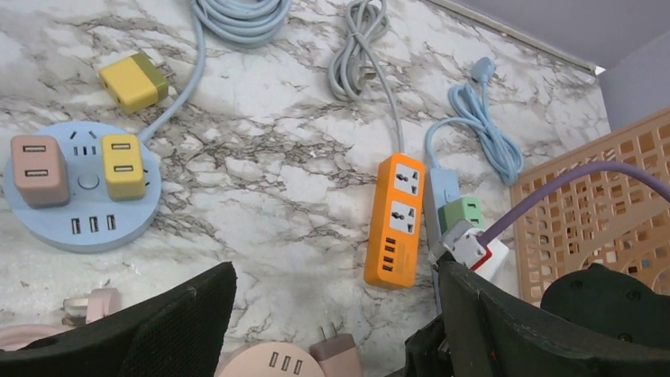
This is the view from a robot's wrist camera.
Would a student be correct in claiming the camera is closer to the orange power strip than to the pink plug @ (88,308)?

no

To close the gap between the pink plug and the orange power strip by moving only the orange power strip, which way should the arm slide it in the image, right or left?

left

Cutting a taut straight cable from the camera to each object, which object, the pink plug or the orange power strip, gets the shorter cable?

the pink plug

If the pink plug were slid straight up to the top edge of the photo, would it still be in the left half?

yes

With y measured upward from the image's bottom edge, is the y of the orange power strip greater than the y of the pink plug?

yes

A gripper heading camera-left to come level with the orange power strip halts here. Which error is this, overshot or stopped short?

overshot

